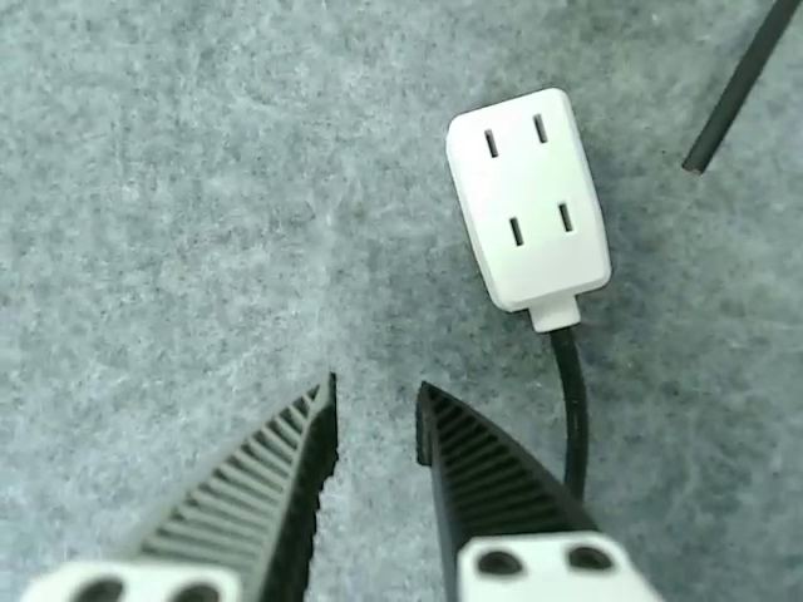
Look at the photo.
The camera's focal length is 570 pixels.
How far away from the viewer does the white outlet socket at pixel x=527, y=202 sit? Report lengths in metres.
Around 0.123 m
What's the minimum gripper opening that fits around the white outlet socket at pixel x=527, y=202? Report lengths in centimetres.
Around 2.8 cm
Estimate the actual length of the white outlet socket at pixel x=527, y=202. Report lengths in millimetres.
Around 44 mm
